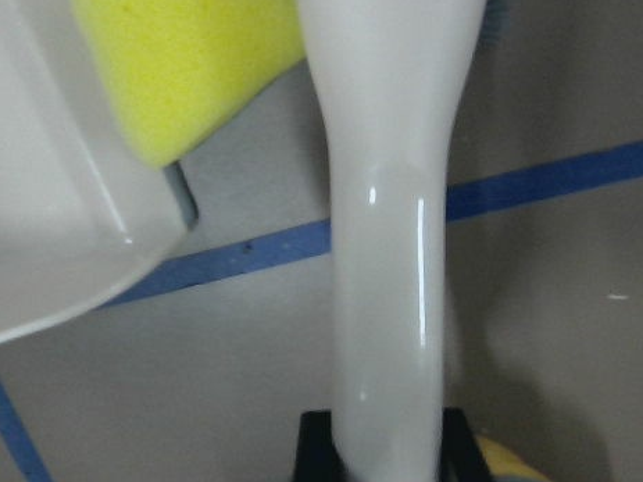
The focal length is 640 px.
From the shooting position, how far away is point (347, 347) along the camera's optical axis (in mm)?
133

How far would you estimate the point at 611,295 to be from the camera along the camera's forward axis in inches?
7.13

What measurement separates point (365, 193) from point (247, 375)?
97mm

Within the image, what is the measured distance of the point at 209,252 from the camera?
0.617 feet

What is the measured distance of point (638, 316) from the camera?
0.600 feet

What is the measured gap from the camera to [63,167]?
0.179 metres

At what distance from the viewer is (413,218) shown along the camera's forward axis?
126mm

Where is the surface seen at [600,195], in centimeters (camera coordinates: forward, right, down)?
(17.1, 7.5, -1.2)

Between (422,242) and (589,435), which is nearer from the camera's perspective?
(422,242)

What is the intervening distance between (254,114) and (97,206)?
5.2 cm

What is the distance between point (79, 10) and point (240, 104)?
0.140ft

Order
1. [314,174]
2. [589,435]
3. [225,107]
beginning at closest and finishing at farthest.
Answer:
[225,107]
[314,174]
[589,435]

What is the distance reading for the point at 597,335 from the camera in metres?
0.186

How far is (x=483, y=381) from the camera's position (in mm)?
196

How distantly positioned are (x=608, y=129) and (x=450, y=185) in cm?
4.3

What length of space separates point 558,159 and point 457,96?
0.057 metres

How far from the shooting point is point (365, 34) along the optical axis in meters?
0.116

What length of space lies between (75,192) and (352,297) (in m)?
0.094

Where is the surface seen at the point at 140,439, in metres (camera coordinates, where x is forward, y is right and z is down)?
(0.215, -0.059, 0.065)

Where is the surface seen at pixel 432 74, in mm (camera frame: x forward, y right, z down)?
(119, 21, -31)

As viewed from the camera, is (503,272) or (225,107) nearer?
(225,107)

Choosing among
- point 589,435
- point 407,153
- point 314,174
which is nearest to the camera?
point 407,153

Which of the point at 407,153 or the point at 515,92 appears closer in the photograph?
the point at 407,153
